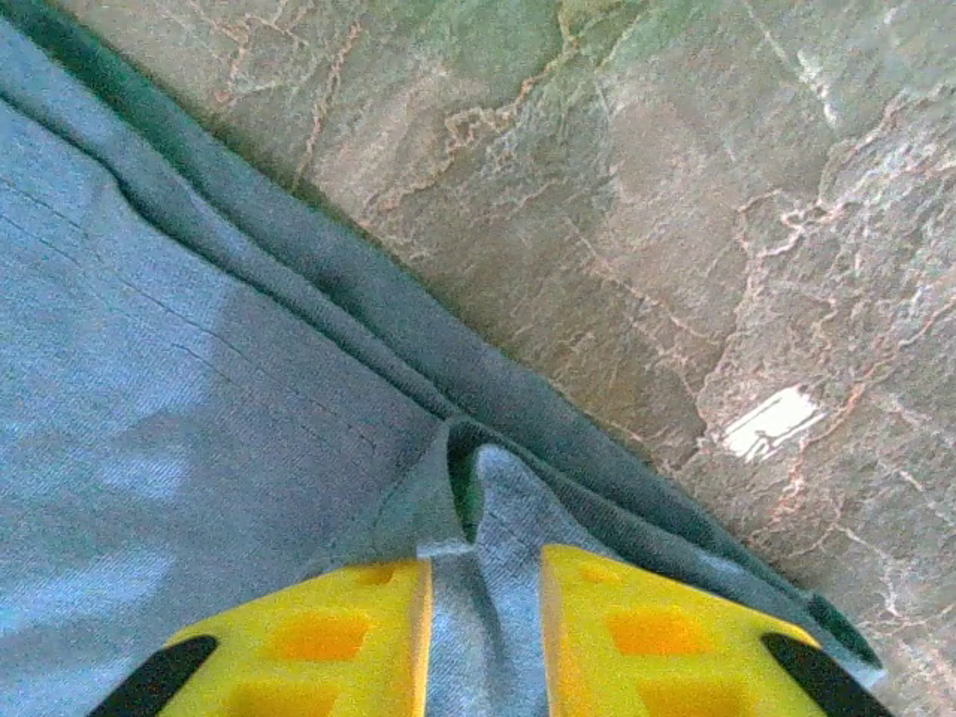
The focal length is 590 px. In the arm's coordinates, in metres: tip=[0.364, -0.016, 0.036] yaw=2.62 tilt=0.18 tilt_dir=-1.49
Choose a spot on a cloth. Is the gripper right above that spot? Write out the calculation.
Cloth: pixel (244, 410)
Going straight down, the gripper lands at: (491, 542)
Error right in the image ≈ -0.045 m
Error up in the image ≈ 0.020 m
Image right, in the arm's axes = (cos(yaw), sin(yaw)) = (cos(2.62), sin(2.62)) = (-0.867, 0.498)
Image up, in the arm's axes = (-sin(yaw), cos(yaw)) = (-0.498, -0.867)
Move = error right × image right + error up × image up = -0.045 × (-0.867, 0.498) + 0.020 × (-0.498, -0.867) = (0.029, -0.040) m
Target = tip + move = (0.364, -0.016) + (0.029, -0.040) = (0.393, -0.056) m
Distance to move = √(0.029² + (-0.040)²) = 0.049 m
Lined up (within 0.02 m)? 0.049 ≥ 0.02, so no
